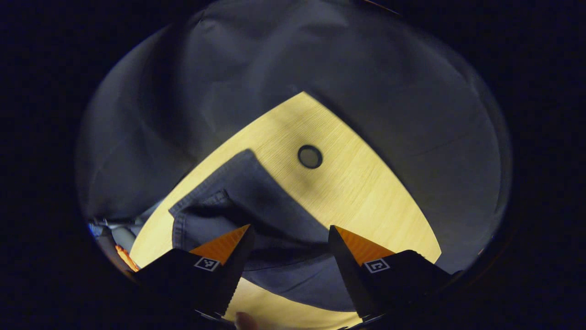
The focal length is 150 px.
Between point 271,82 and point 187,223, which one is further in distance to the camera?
point 271,82

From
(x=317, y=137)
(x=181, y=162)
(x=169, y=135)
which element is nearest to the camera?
(x=317, y=137)

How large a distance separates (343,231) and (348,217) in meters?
0.195

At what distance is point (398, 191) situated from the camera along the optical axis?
35.6 cm

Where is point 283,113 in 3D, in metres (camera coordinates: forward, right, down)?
(0.348, -0.023, -0.155)

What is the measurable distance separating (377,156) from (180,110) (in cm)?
73.0

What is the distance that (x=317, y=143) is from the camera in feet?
1.116

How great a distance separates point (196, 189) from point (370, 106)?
1.362ft

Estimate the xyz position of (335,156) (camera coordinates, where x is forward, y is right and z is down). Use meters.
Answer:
(0.339, 0.102, -0.030)

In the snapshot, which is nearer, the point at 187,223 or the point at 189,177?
the point at 187,223

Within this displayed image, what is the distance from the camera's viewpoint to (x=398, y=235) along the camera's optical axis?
30.7cm

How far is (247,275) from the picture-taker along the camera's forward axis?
0.669 ft

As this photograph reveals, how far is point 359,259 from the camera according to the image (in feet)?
0.243

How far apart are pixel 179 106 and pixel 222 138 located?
0.957 ft

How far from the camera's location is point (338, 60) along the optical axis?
8.65 inches

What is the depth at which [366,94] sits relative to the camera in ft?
0.812

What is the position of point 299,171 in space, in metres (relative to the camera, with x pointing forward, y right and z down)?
(0.307, 0.013, 0.008)

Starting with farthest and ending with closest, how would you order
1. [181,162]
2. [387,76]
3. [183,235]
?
[181,162], [183,235], [387,76]

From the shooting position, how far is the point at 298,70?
31.1 centimetres

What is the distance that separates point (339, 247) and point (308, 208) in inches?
6.92

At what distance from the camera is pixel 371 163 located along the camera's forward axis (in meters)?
0.361

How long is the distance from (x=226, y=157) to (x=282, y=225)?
0.189 m

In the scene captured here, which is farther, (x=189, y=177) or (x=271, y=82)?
(x=271, y=82)
